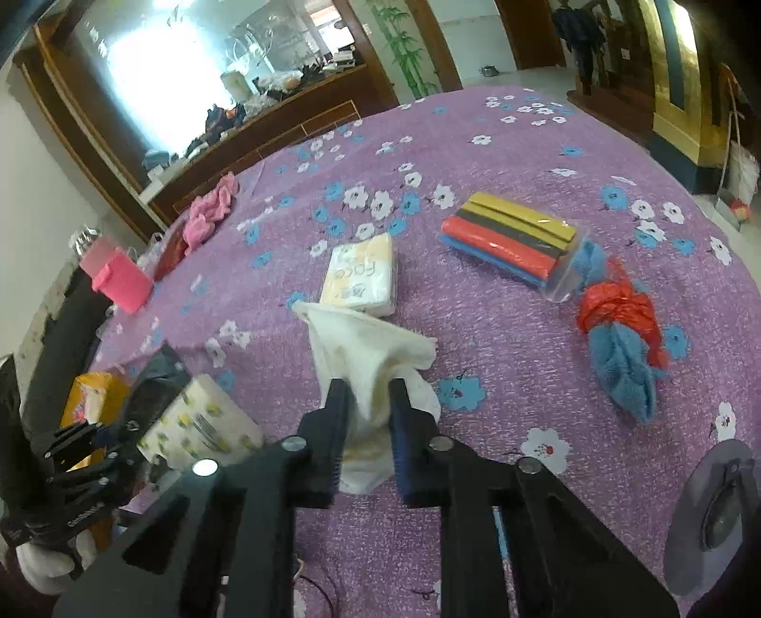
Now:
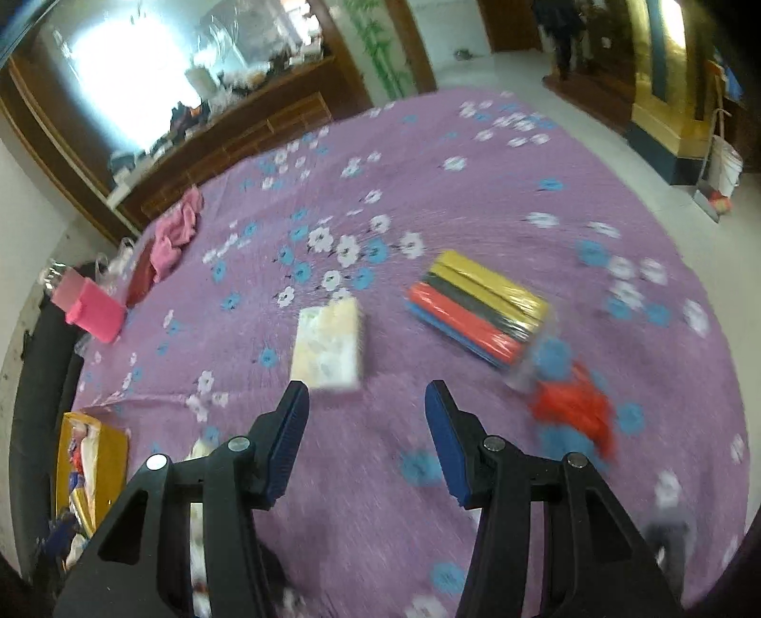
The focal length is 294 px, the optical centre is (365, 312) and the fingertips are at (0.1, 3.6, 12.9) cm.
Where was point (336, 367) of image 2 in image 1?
[368, 287]
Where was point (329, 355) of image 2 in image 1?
[361, 277]
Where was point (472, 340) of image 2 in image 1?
[504, 259]
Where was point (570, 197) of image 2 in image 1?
[590, 159]
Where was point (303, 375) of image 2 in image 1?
[332, 299]
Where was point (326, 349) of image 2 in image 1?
[357, 273]
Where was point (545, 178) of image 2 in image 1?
[566, 146]
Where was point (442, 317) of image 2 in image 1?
[474, 242]
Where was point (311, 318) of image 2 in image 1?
[344, 252]
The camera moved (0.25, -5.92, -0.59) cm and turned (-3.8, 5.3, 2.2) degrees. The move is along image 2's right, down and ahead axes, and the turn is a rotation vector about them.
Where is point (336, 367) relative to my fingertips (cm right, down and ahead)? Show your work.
Same point in image 1: (368, 287)
Lens distortion: small
Without the rotation = (368, 287) rotated by (3.8, -5.3, -2.2) degrees = (339, 268)
Disparity in y = 268 − 367 = -99 px
Pixels from centre = 268 − 312 = -44 px
Depth = (focal length × move down − pixels from centre × move ahead) ÷ disparity = (294 × (-5.92) − (-44) × (-0.59)) ÷ (-99) = (-1740.48 − 25.96) ÷ (-99) = -1766.44 ÷ (-99) = 17.8 cm
Right of the camera = (x − centre x) × depth ÷ focal length = (336 − 365) × 17.8 ÷ 294 = -1.8 cm
Down from the camera = (y − centre y) × depth ÷ focal length = (367 − 312) × 17.8 ÷ 294 = 3.3 cm
Offset = (right, down, depth) − fingertips = (-1.8, 3.3, 17.8) − (0.1, 3.6, 12.9) = (-1.9, -0.3, 4.9) cm
Between the fingers? no
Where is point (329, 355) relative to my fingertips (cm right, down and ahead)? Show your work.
Same point in image 1: (361, 277)
Lens distortion: small
Without the rotation = (361, 277) rotated by (3.8, -5.3, -2.2) degrees = (332, 257)
Disparity in y = 257 − 355 = -98 px
Pixels from centre = 257 − 312 = -55 px
Depth = (focal length × move down − pixels from centre × move ahead) ÷ disparity = (294 × (-5.92) − (-55) × (-0.59)) ÷ (-98) = (-1740.48 − 32.45) ÷ (-98) = -1772.93 ÷ (-98) = 18.1 cm
Right of the camera = (x − centre x) × depth ÷ focal length = (329 − 365) × 18.1 ÷ 294 = -2.2 cm
Down from the camera = (y − centre y) × depth ÷ focal length = (355 − 312) × 18.1 ÷ 294 = 2.6 cm
Offset = (right, down, depth) − fingertips = (-2.2, 2.6, 18.1) − (0.1, 3.6, 12.9) = (-2.3, -1.0, 5.2) cm
Between the fingers? no
